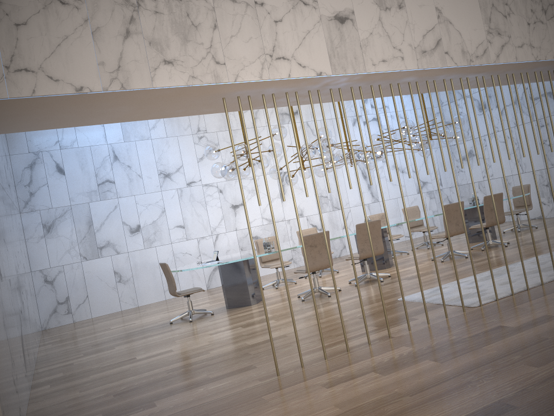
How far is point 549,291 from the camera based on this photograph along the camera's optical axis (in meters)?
5.38

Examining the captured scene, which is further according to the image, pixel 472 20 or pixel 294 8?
pixel 472 20

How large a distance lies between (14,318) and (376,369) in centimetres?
372

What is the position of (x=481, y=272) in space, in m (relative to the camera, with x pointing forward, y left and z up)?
(7.23, -2.93, -0.93)

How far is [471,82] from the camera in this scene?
243 inches

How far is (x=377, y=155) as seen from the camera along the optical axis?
9.44 metres

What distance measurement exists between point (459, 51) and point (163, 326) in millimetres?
5806

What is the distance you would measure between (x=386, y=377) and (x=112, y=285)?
28.4ft

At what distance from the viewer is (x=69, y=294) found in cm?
1082

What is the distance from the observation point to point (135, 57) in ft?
12.6

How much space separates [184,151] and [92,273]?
3.51m

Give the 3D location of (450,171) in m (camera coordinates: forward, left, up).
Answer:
(15.46, -5.32, 1.11)

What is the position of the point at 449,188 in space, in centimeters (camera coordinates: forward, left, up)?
(1537, -526, 59)

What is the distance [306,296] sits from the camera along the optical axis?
7.88 meters

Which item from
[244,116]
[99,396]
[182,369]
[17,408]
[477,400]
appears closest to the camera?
[477,400]

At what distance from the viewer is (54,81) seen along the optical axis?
11.8ft

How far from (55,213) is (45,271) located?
4.06 ft

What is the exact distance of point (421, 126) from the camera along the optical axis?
15173 mm

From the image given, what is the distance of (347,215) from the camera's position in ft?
45.3

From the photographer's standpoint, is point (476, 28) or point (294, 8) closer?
point (294, 8)

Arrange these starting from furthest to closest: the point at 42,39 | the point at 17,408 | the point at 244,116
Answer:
the point at 244,116
the point at 17,408
the point at 42,39

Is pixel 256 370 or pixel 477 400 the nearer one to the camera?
pixel 477 400

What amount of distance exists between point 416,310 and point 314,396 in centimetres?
243
